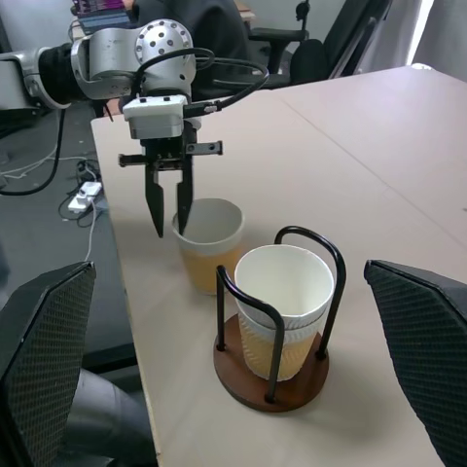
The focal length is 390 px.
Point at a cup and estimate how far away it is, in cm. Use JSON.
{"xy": [210, 228], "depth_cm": 41.6}
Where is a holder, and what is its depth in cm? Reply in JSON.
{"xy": [243, 384], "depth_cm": 32.9}
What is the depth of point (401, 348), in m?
0.088
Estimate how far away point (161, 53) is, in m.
0.367
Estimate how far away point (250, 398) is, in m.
0.319
